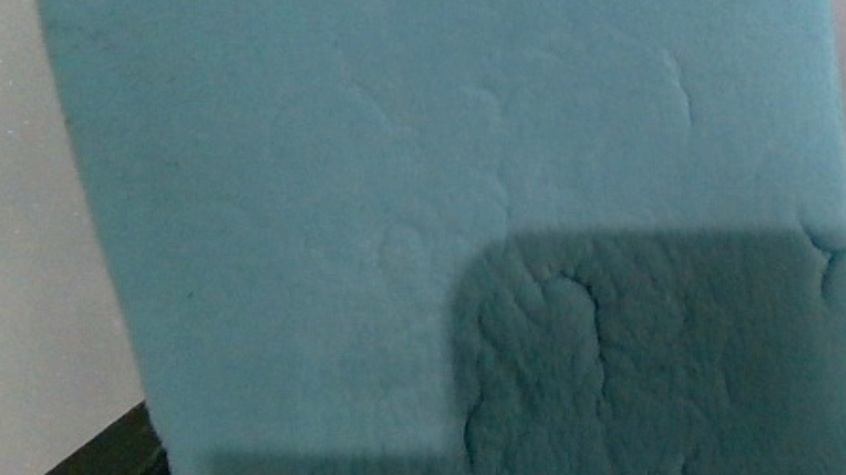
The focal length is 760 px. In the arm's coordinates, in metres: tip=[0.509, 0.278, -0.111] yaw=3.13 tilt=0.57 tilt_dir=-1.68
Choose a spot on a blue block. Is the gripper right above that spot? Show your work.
Blue block: pixel (470, 192)
Spot straight below the gripper: (591, 346)
Offset right in the image ≈ -0.016 m
Offset up in the image ≈ 0.019 m
Image right, in the arm's axes = (cos(yaw), sin(yaw)) = (cos(3.13), sin(3.13)) = (-1.000, 0.012)
Image up, in the arm's axes = (-sin(yaw), cos(yaw)) = (-0.012, -1.000)
Move = offset right * image right + offset up * image up = -0.016 * (-1.000, 0.012) + 0.019 * (-0.012, -1.000) = (0.016, -0.019) m
Goal = tip + move = (0.509, 0.278) + (0.016, -0.019) = (0.525, 0.259) m
Length of the move = sqrt(0.016^2 + (-0.019)^2) = 0.025 m
Lined up (within 0.02 m)? 0.025 >= 0.02, so no
